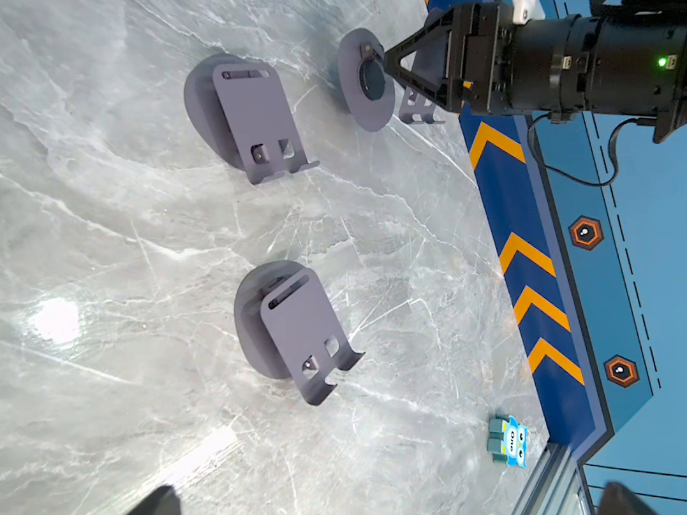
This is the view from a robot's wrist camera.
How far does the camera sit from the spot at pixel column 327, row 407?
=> 0.348 m
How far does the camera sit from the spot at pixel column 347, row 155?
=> 0.415 m
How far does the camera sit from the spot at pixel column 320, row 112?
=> 0.402 m
